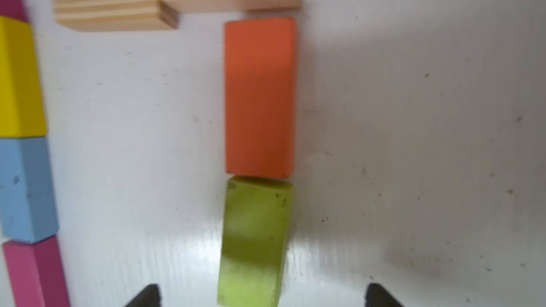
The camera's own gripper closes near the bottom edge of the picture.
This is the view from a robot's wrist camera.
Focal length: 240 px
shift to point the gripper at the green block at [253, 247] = 0.4 cm to the left and 0.4 cm up
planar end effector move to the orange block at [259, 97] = 0.2 cm to the left and 6.5 cm up
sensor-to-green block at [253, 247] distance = 11.4 cm
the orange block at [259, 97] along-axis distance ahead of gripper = 4.2 cm
